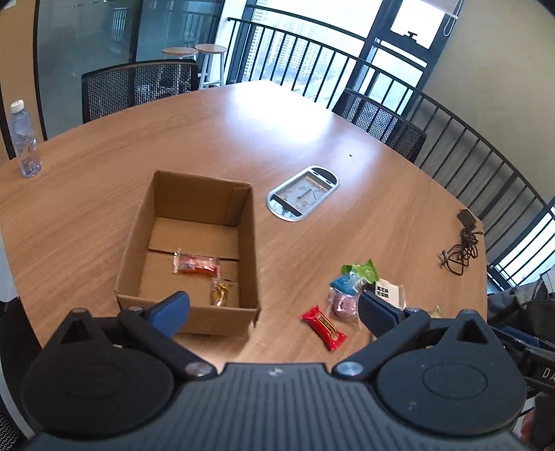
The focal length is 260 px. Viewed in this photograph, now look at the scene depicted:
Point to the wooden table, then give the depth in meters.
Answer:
[347,146], 0.815 meters

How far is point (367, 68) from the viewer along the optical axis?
1516mm

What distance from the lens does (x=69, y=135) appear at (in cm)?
49.7

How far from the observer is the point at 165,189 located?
0.369 m

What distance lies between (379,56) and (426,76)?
16.28 inches

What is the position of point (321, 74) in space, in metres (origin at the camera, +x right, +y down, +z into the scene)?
(0.354, -1.210, 1.693)

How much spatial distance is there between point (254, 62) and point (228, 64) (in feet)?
1.165

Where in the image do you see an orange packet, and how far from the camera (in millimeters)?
[195,263], 361 millimeters

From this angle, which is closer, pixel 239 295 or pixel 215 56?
pixel 239 295

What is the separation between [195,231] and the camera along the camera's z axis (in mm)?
416

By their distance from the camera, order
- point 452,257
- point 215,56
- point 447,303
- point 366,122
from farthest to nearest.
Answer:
point 215,56 → point 366,122 → point 452,257 → point 447,303

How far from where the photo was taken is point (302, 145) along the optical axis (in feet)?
2.385

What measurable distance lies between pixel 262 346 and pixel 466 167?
1764 millimetres

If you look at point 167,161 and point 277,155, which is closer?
point 167,161

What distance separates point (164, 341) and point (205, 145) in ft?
1.960

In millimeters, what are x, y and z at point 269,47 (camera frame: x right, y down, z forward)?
(-45, -1553, 1767)

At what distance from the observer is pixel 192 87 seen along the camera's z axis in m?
0.864

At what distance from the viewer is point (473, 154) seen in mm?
1283

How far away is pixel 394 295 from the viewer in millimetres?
428

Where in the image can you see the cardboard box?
[242, 222]
